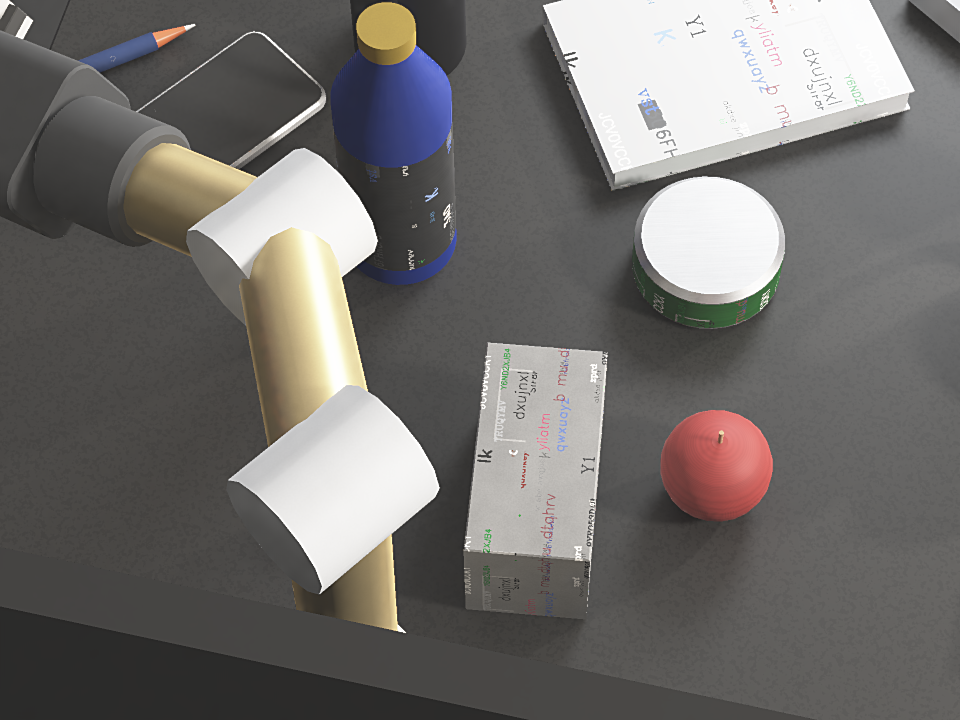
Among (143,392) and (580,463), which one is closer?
(580,463)

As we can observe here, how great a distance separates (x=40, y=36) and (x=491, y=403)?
1.15 m

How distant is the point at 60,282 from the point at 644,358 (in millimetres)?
337

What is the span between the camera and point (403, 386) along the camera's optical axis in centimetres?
136.5

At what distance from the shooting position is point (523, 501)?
1.25 meters

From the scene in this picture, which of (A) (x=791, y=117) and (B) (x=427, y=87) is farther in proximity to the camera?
(A) (x=791, y=117)

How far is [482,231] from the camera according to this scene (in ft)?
4.64

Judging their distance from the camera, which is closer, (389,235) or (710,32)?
(389,235)

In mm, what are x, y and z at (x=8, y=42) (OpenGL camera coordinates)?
(-210, 141, -1086)

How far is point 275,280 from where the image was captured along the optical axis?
0.98 m

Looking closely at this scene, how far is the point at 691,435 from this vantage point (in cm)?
128.9

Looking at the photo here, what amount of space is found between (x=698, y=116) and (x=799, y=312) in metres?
0.14

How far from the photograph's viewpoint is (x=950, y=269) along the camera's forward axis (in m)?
1.40

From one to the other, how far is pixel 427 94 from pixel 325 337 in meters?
0.34

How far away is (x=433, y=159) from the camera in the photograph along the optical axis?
130.3cm

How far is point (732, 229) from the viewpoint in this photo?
1372 mm

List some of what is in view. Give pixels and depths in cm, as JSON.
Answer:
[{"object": "can", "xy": [708, 252], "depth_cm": 136.5}, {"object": "box", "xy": [535, 481], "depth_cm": 125.2}]

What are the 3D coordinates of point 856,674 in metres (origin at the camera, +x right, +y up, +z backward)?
(0.197, -0.164, -1.277)
